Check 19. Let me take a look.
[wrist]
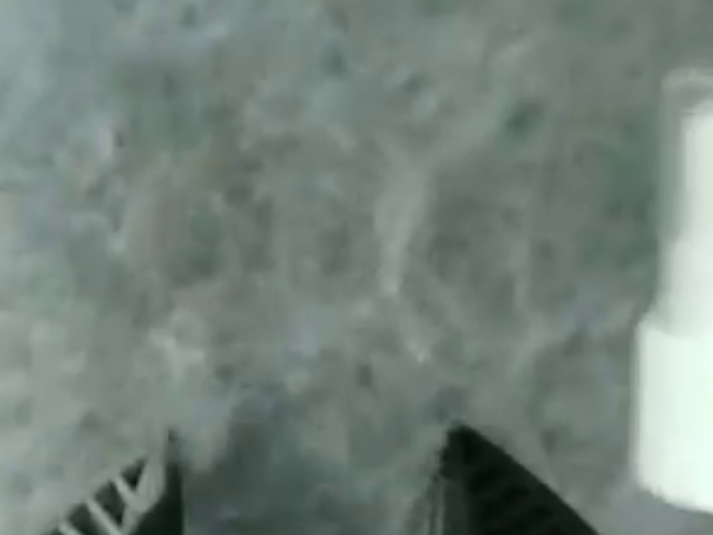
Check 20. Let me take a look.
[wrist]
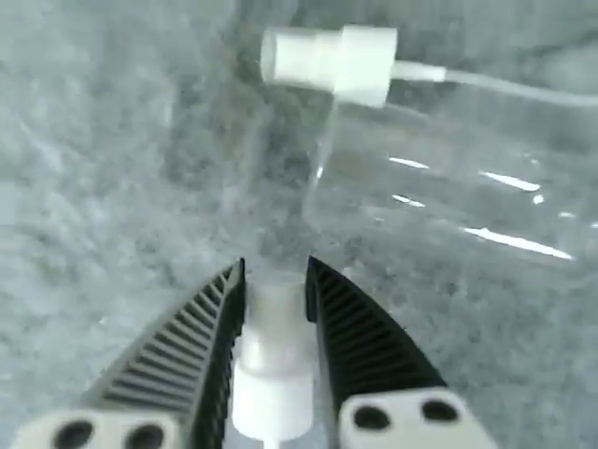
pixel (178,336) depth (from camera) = 9.9 centimetres
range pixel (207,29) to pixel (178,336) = 10.6 centimetres
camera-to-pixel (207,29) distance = 14.8 centimetres
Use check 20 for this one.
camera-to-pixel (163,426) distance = 7.0 centimetres
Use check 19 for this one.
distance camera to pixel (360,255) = 12.3 centimetres
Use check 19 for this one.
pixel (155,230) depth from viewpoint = 11.9 centimetres
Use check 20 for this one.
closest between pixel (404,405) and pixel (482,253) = pixel (404,405)
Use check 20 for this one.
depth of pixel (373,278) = 16.2 centimetres
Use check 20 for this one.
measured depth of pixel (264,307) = 12.9 centimetres
